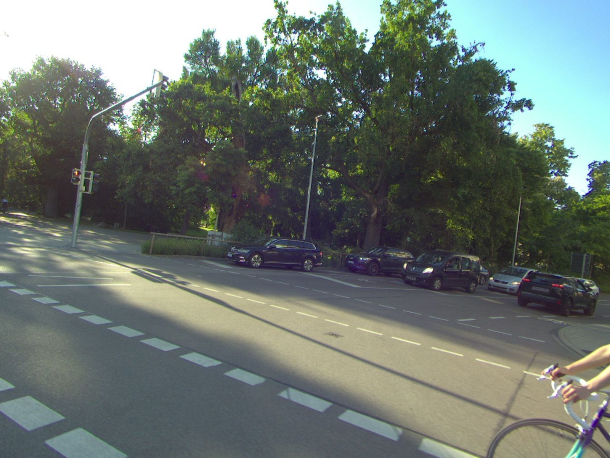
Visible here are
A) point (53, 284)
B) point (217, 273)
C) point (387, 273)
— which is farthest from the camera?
point (387, 273)

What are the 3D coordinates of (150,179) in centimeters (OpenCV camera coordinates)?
(-1004, -309, 2417)

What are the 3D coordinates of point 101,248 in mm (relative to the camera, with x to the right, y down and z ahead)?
(-9340, 853, 16985)

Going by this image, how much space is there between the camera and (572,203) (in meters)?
51.8

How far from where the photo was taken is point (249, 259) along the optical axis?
52.2 feet

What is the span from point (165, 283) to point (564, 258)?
4028 centimetres

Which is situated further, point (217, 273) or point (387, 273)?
point (387, 273)

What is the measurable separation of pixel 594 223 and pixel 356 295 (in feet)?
150

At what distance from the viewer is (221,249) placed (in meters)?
18.9

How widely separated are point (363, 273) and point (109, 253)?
13264 millimetres

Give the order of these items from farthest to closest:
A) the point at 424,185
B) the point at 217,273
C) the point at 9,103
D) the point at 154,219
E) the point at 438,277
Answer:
the point at 154,219
the point at 9,103
the point at 424,185
the point at 438,277
the point at 217,273

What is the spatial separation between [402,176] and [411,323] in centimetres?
2053

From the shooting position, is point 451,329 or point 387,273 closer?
point 451,329

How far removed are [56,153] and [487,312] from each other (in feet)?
166

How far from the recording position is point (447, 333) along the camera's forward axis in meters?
8.13

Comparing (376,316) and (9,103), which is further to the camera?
(9,103)

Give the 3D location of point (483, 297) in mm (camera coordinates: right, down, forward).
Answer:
(8185, 3026, 17434)

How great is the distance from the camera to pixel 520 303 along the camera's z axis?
16.1 metres

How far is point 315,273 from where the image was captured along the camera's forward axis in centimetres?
1815

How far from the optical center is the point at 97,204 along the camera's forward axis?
178 ft

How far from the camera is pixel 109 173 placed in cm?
3726

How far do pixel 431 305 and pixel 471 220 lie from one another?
23404 millimetres

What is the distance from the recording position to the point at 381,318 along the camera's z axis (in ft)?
28.3
